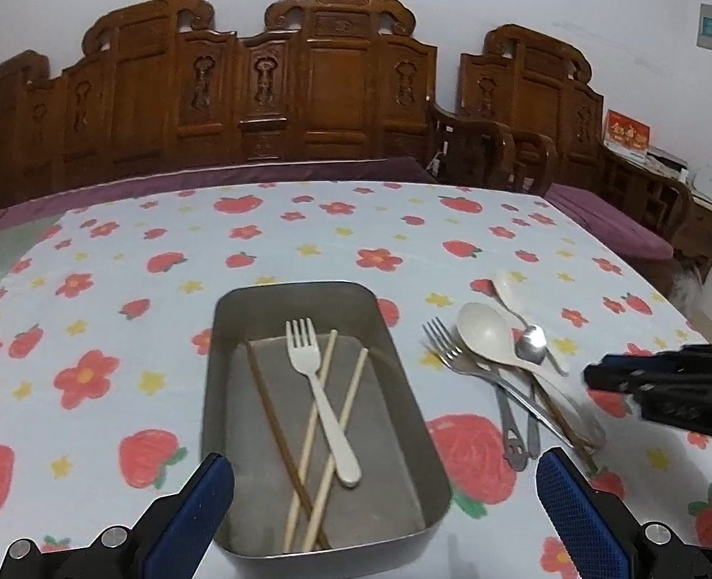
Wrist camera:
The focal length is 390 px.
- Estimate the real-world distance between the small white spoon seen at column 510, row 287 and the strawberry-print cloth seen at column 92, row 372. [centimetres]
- 43.6 centimetres
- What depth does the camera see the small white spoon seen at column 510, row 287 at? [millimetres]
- 413 millimetres
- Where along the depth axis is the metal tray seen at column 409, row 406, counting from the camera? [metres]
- 0.223 metres
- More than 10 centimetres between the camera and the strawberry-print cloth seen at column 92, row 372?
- yes
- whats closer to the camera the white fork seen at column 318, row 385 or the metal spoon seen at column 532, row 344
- the white fork
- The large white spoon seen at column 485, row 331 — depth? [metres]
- 0.330 metres
